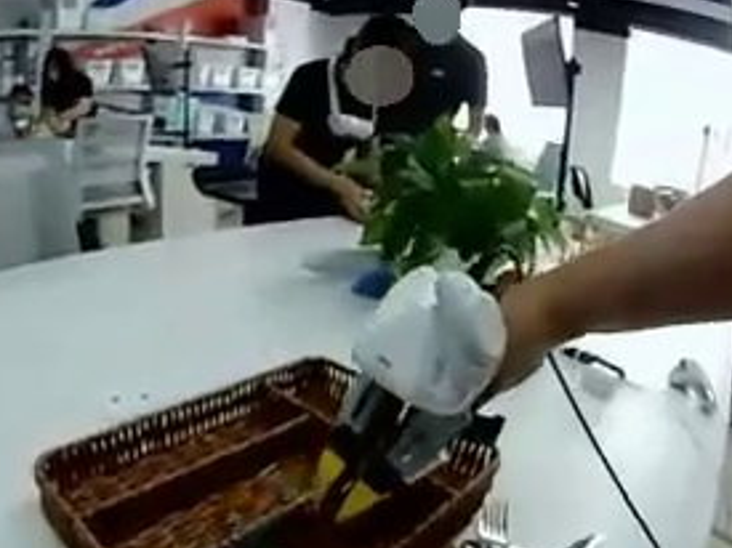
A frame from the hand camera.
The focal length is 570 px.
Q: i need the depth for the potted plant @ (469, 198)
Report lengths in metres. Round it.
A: about 0.87 metres
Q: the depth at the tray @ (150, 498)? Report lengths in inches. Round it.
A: about 15 inches
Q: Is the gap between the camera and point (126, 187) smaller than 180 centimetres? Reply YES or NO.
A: NO
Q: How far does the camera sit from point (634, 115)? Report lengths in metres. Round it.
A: about 4.85 metres
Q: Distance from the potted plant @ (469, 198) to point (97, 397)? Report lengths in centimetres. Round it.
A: about 61 centimetres
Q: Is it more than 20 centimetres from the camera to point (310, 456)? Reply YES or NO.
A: YES
